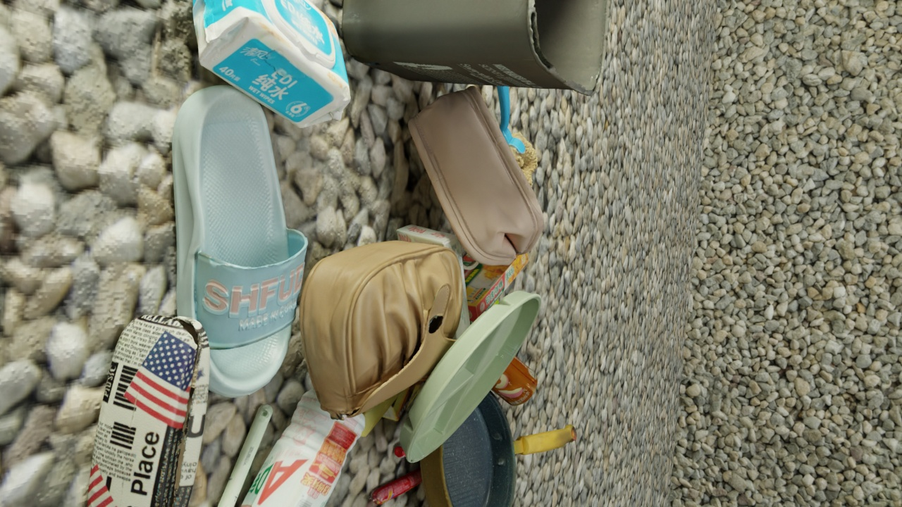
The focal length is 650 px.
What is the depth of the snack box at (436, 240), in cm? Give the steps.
Edges: (408, 225), (466, 329)
Real size ~ 13.8 cm
Size in pixels = sqrt((466 - 408)**2 + (329 - 225)**2) = 119 px
Distance from the camera = focal length * real size / size in pixels = 650 * 13.8 / 119 = 75.4 cm
